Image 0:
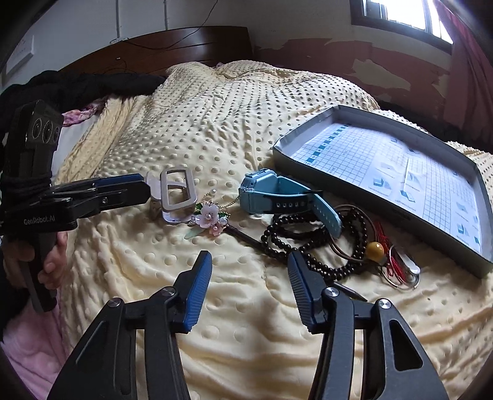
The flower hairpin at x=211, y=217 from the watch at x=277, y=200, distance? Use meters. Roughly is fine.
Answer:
0.06 m
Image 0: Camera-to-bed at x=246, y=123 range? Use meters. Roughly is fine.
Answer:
0.31 m
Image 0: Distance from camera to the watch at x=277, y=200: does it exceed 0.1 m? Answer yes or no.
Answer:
yes
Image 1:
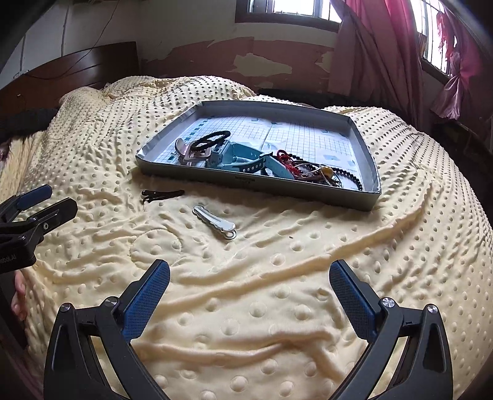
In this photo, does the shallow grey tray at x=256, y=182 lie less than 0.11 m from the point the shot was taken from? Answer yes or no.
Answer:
no
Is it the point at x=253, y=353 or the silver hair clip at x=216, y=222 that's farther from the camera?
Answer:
the silver hair clip at x=216, y=222
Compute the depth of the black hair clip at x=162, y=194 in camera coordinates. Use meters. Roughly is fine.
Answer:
0.22 m
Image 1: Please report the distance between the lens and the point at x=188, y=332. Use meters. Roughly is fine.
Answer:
0.10 m
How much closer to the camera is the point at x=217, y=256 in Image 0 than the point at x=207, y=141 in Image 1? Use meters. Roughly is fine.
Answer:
0.11 m
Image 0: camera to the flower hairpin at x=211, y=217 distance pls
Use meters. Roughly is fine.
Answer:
0.18 m
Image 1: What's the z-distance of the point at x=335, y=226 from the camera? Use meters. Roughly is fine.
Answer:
0.18 m
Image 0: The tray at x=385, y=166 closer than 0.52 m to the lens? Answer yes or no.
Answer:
yes
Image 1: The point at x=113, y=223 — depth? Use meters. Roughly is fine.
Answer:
0.17 m
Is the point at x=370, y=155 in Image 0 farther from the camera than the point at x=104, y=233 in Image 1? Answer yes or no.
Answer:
yes
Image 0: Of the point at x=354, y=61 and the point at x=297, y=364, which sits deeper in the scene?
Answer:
the point at x=354, y=61
